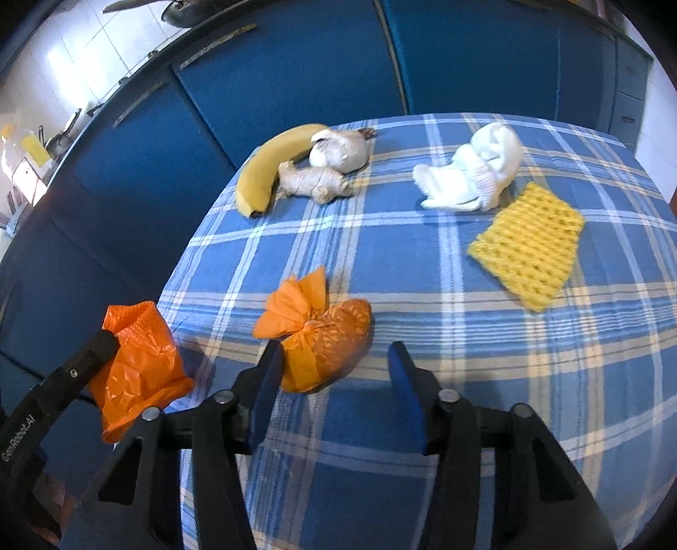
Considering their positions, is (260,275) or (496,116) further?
(496,116)

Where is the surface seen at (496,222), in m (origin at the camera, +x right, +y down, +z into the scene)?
(0.094, -0.034, 0.129)

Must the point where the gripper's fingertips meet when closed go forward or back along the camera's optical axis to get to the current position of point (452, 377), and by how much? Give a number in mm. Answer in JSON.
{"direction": "back", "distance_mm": 19}

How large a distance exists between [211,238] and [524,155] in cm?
31.5

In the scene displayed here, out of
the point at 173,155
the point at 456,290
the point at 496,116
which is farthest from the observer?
the point at 173,155

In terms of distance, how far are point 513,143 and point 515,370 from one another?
128mm

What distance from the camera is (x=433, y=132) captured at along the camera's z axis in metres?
0.22

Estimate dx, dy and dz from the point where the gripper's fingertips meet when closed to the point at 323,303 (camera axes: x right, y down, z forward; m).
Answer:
(-0.008, -0.023, 0.019)

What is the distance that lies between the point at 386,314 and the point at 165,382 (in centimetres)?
13.8

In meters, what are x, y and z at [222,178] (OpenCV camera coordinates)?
(-0.246, -0.218, 0.491)

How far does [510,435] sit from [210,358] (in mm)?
176

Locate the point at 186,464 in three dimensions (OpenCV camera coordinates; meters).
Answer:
(-0.099, 0.123, 0.118)

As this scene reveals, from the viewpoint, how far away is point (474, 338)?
0.12 metres

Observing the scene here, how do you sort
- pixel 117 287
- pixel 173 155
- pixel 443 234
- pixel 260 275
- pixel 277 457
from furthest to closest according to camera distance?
pixel 117 287, pixel 173 155, pixel 260 275, pixel 443 234, pixel 277 457

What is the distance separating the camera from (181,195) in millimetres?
498

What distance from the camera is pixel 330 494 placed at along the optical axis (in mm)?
94

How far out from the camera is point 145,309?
0.459 ft

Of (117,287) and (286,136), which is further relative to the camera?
(117,287)

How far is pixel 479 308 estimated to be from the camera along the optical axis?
0.12 meters

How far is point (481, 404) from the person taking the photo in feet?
0.32

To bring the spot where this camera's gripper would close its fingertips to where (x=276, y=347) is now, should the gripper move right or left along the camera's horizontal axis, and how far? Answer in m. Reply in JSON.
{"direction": "left", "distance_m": 0.027}

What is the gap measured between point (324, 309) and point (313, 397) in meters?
0.05

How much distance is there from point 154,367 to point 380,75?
532 mm

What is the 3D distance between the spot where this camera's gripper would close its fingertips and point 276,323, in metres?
0.04

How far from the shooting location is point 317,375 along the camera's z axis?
0.384ft

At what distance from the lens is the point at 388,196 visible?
190mm

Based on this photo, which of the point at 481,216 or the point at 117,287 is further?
the point at 117,287
